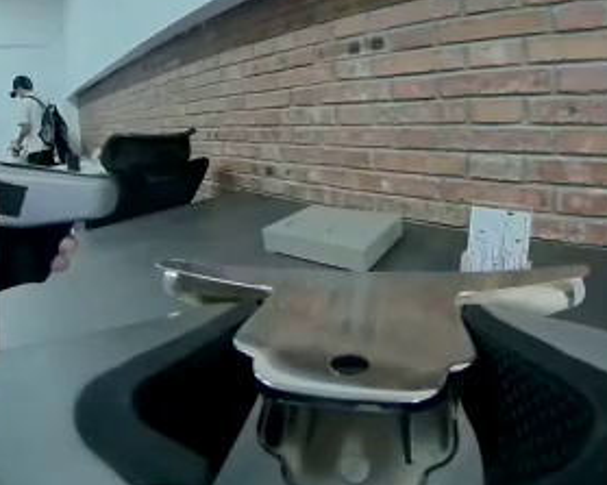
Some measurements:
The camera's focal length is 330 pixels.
Between pixel (168,157) and the clip at (355,333), what's closest to the camera? Answer: The clip at (355,333)
Quick one: how much further out is pixel (96,251) than pixel (331,264)? Answer: Roughly 15.7 cm
Work out how far pixel (90,33) is from the camera's viewpoint. Answer: Roughly 212.4 cm
What's the z-distance of pixel (129,109) from the camera? Answer: Roughly 209.4 cm
Checking: how far is pixel (386,235) from my camera right now? Answer: Roughly 63.4 cm
Any idea how far the clip at (355,333) is from pixel (383,25)? Answer: Roughly 76.4 cm
Roughly how far is pixel (386,235) from pixel (129,109) in the actual scene? Answer: Roughly 219.6 cm
the depth at pixel (383,25)? Answer: Roughly 63.4 cm
